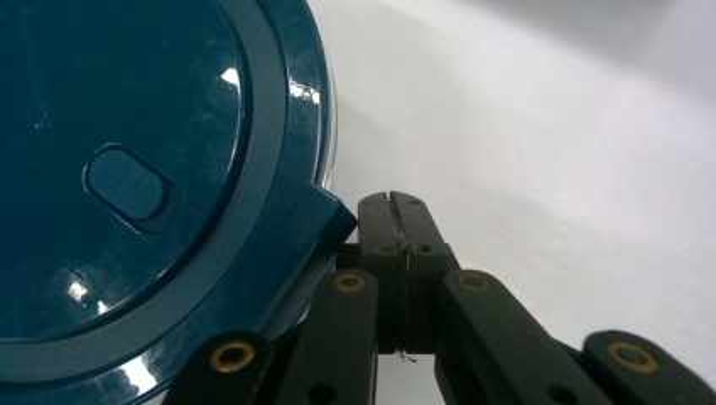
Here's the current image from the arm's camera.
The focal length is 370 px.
Who's closer to the camera, the spot at pixel column 265, row 262 or the spot at pixel column 569, row 139?
The spot at pixel column 265, row 262
Distance of the spot at pixel column 502, row 215 from the lens?
0.145 m
Quick one: depth of the spot at pixel column 500, row 142?
0.151 m
I'd like the distance from the camera to the spot at pixel column 336, row 274.
0.075 m
What depth would a depth sensor at the camera report for the spot at pixel column 617, row 226?
0.139 m
